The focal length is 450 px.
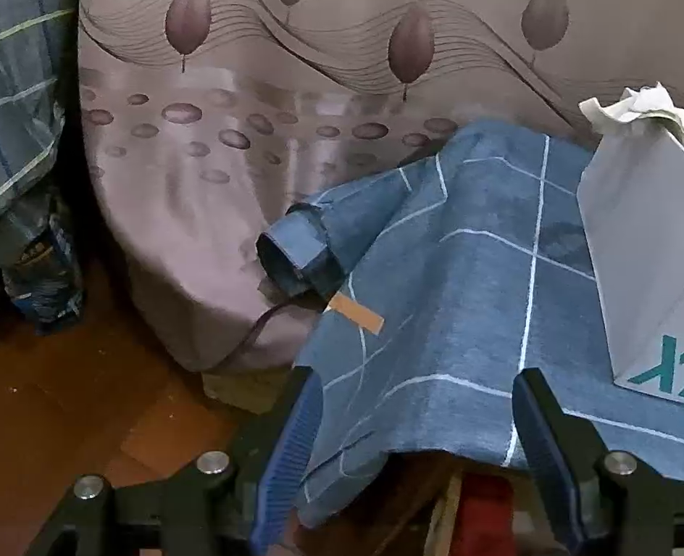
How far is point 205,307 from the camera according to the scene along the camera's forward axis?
56.2 centimetres

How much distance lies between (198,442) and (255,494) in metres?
0.659

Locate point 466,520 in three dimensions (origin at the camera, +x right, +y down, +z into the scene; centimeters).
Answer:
(9.4, 20.0, 31.3)

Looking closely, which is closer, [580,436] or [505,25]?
[580,436]

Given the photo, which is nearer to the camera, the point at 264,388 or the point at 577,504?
the point at 577,504

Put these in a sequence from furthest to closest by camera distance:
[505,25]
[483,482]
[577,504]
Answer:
[505,25], [483,482], [577,504]

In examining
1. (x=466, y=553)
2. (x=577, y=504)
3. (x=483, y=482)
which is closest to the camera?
(x=577, y=504)

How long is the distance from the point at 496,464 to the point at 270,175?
447 millimetres

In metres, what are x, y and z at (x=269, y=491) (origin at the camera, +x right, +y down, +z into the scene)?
(-0.015, 0.040, 0.077)

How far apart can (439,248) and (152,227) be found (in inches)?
16.60

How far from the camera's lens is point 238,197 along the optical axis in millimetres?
558

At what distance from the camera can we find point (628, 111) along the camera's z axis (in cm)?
22.5

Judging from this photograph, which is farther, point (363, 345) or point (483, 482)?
point (363, 345)

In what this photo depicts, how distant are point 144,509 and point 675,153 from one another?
27.6 centimetres

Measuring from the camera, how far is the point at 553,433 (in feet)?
0.268

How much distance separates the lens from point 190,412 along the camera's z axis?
694 mm

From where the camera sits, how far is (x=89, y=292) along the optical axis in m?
0.837

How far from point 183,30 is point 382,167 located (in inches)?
12.15

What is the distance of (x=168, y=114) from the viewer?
510 mm

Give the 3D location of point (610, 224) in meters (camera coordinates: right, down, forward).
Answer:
(0.189, -0.037, 0.270)

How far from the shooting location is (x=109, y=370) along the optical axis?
72.0 cm

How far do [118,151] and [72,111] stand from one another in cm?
24.6

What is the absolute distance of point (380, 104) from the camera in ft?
1.602
